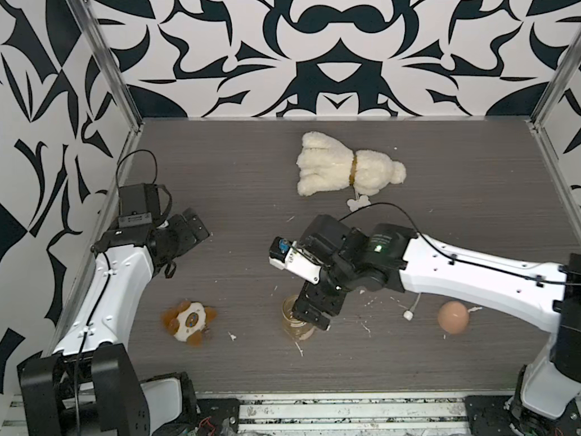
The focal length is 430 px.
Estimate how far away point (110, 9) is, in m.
0.998
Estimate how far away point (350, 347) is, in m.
0.843
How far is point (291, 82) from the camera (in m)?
1.186
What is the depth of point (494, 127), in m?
1.251
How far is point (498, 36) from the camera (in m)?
1.077
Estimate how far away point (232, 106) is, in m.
1.237
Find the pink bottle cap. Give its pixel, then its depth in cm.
(453, 317), 84.1 cm
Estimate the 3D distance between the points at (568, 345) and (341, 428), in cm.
47.3
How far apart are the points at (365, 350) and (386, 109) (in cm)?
68.0
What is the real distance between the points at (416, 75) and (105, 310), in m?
0.941
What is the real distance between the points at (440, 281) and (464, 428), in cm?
43.3
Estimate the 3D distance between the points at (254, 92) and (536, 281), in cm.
90.9
